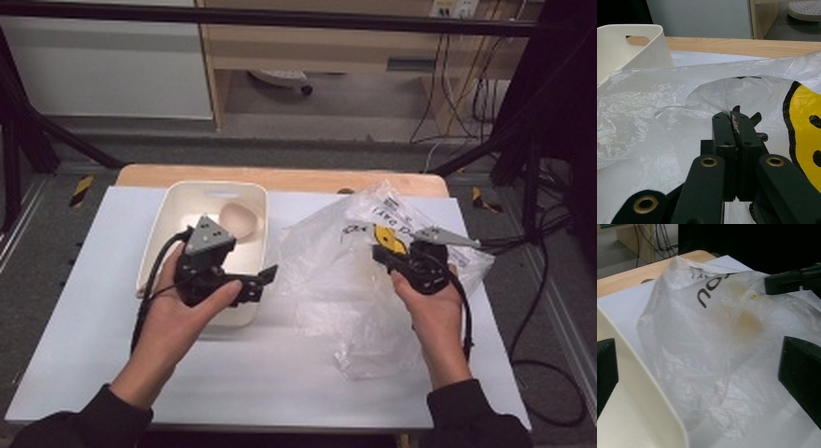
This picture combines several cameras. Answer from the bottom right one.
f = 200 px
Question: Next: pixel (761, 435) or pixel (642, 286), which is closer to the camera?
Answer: Pixel (761, 435)

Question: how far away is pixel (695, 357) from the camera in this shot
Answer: 32.2cm

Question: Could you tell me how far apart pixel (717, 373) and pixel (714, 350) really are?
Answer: 3.7cm

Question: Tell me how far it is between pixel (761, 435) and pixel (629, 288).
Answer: 36.4cm

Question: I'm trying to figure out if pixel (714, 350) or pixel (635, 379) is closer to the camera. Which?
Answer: Pixel (635, 379)

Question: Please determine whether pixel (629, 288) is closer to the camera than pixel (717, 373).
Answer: No

